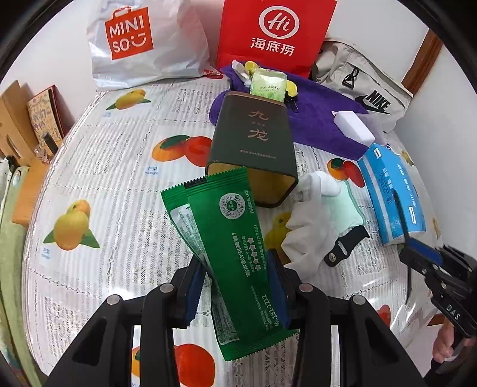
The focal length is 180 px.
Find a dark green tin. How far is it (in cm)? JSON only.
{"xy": [253, 143], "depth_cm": 15.2}
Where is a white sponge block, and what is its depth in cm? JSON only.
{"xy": [355, 126], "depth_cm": 26.7}
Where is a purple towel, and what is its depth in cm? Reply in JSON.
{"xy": [322, 119], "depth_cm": 30.2}
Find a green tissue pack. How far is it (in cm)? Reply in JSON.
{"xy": [268, 83], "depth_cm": 23.6}
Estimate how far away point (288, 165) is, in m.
0.148
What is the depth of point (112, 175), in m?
0.184
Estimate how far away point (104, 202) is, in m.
0.168
